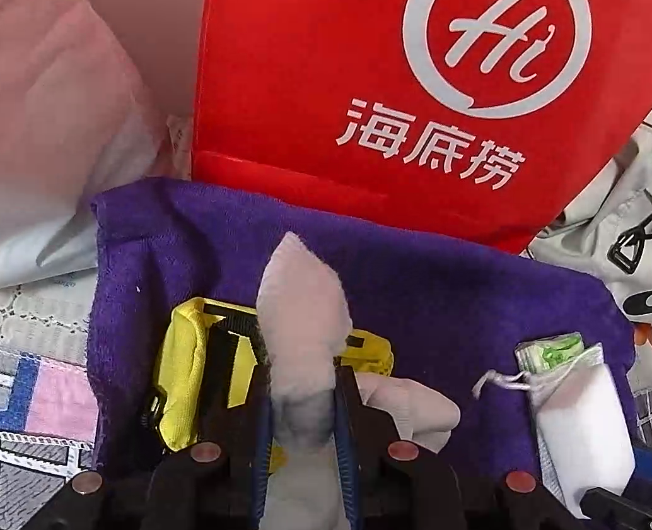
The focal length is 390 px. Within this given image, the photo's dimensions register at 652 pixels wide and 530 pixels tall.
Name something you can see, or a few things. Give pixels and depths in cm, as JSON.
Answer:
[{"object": "white sock", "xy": [304, 339], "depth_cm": 11.7}, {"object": "red bag", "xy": [371, 31], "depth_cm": 12.5}]

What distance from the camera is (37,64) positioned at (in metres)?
0.09

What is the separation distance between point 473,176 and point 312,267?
0.10 metres

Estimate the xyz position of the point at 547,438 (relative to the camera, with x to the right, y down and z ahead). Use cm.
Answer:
(13.0, 9.8, 18.2)

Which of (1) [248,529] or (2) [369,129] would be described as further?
(2) [369,129]

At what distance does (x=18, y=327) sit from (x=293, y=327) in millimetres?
142

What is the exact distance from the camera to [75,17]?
98mm

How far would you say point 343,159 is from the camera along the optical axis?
0.18m

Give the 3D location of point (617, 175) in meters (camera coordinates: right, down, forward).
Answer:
(0.215, -0.067, 0.221)

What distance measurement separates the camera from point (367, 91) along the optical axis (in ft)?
0.49

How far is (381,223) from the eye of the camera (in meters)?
0.21

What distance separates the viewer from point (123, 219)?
0.476 ft

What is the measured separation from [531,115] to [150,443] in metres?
0.21

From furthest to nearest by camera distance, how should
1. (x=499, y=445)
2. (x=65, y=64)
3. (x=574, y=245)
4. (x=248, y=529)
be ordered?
(x=574, y=245)
(x=499, y=445)
(x=65, y=64)
(x=248, y=529)

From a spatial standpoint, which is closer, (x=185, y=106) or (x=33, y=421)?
(x=33, y=421)

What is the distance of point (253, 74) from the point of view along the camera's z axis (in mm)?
142

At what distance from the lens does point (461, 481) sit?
0.07 m

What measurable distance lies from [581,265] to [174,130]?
0.30 meters
